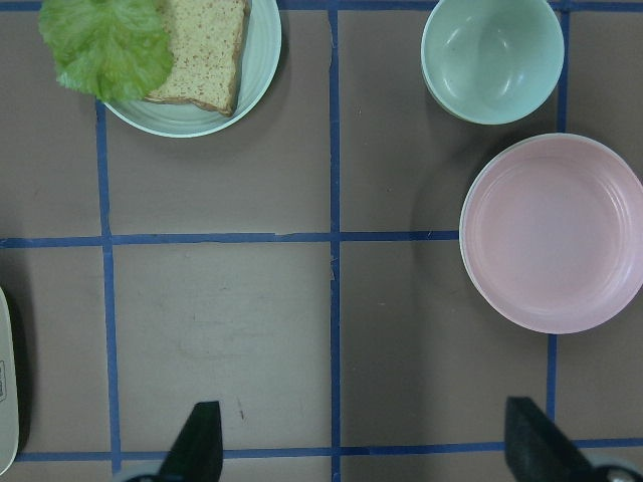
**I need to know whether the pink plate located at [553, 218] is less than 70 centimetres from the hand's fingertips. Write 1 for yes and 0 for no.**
1

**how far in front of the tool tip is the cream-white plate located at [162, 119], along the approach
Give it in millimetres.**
333 millimetres

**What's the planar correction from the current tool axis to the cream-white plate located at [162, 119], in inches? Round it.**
7 inches to the left, then 6 inches up

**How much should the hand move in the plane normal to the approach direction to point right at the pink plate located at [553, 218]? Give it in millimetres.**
231 millimetres to the right, then 45 millimetres up

